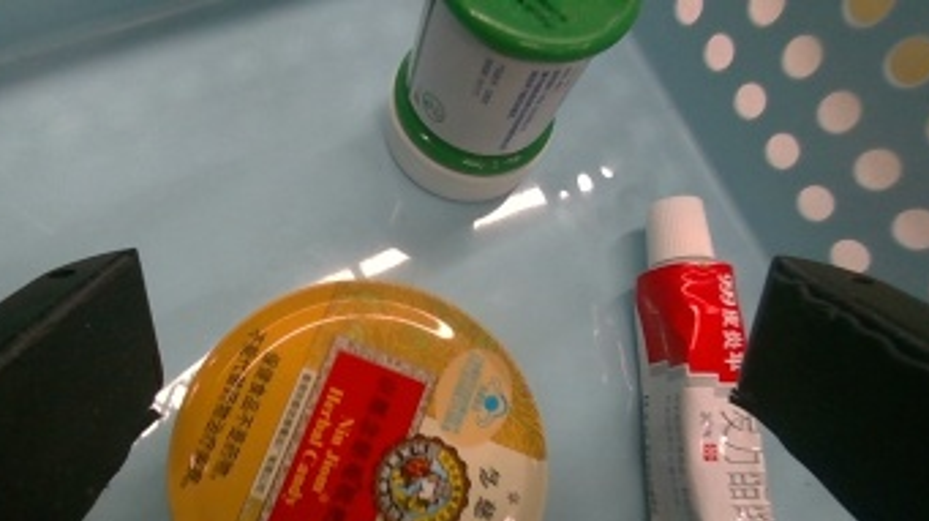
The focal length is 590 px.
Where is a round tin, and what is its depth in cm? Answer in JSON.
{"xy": [358, 451], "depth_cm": 10.8}
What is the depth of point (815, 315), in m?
0.072
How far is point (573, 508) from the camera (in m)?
0.135
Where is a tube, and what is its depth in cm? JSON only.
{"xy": [706, 489], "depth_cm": 12.1}
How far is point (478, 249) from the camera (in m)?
0.147
